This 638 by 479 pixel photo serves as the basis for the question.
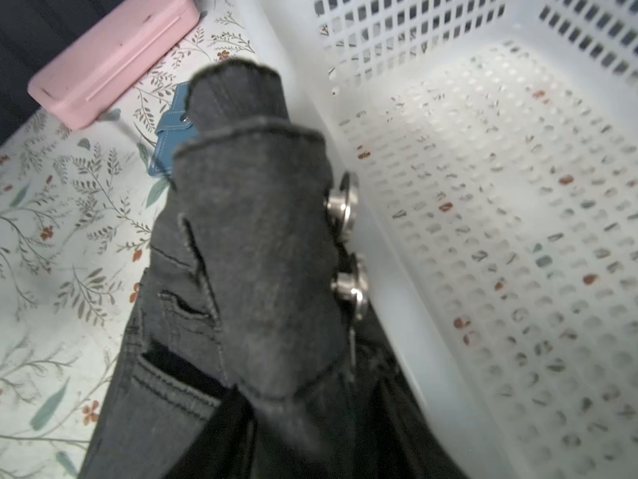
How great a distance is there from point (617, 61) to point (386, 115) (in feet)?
0.509

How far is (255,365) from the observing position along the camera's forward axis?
0.067 metres

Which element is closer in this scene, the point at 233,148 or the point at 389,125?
the point at 233,148

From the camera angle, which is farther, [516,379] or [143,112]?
[143,112]

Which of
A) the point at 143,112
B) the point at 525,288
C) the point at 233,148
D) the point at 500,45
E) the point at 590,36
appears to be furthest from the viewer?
the point at 143,112

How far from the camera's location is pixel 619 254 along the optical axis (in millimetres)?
166

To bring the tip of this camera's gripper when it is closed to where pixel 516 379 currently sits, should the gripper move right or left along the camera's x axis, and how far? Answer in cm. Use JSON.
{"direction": "right", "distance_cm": 11.3}

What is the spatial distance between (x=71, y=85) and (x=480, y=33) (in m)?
0.399

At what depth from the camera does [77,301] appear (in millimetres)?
221

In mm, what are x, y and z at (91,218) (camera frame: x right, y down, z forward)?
(-213, -19, 251)

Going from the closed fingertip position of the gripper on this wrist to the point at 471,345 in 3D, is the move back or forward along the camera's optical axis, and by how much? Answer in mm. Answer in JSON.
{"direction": "forward", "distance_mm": 68}

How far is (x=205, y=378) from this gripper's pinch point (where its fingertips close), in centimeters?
6.4

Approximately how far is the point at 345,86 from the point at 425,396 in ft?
0.729

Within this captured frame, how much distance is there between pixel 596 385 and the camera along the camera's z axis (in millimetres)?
148

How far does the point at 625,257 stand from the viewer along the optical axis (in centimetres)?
16.5

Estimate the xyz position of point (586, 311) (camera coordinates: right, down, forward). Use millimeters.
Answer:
(160, 40, 159)

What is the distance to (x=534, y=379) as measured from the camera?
153 mm

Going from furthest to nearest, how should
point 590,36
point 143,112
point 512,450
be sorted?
point 143,112 → point 590,36 → point 512,450

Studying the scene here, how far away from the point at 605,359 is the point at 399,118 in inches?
7.93

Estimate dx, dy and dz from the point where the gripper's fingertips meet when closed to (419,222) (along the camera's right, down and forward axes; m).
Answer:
(0.072, -0.061, 0.099)

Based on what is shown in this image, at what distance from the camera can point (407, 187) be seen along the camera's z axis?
0.205m

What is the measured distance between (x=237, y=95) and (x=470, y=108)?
0.730ft

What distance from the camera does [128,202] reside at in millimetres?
251

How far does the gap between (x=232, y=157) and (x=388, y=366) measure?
0.242 ft

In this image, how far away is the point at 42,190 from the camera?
0.902 feet

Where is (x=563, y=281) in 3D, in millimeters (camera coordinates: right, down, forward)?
(152, 24, 166)

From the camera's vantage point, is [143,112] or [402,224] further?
[143,112]
